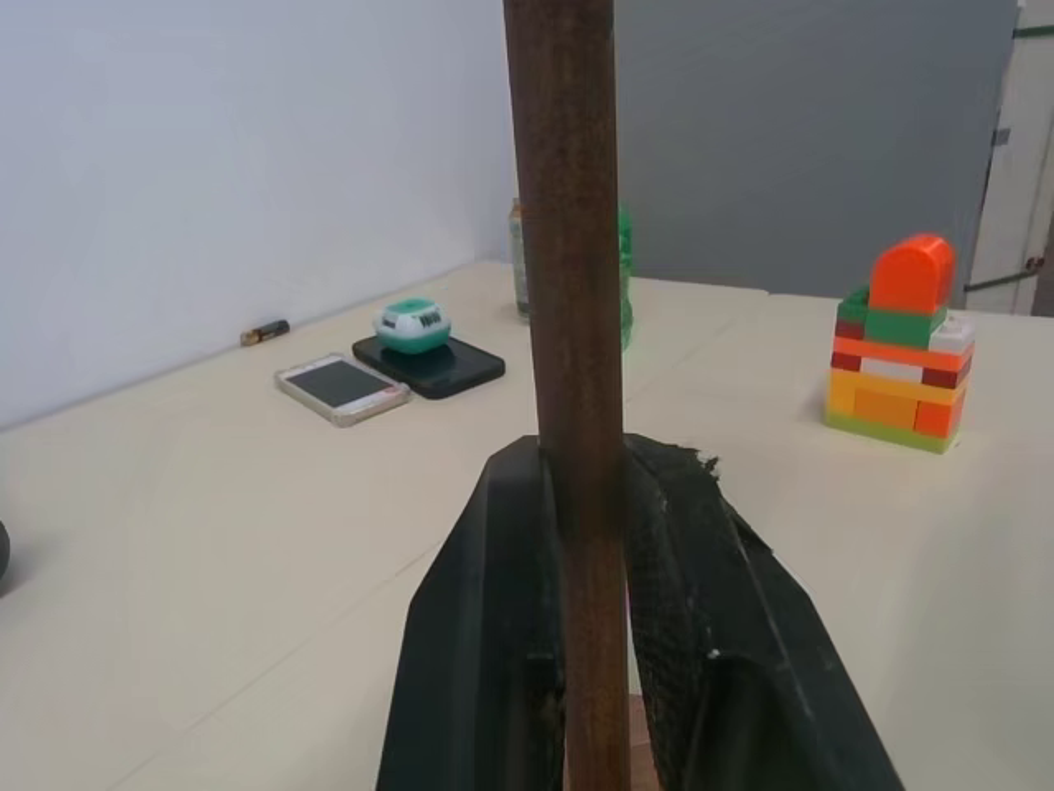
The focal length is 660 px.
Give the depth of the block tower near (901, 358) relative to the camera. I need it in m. roughly 0.35 m
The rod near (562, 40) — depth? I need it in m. roughly 0.07 m
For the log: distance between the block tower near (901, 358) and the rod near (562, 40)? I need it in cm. roughly 34 cm
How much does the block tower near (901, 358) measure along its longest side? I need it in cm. roughly 11 cm
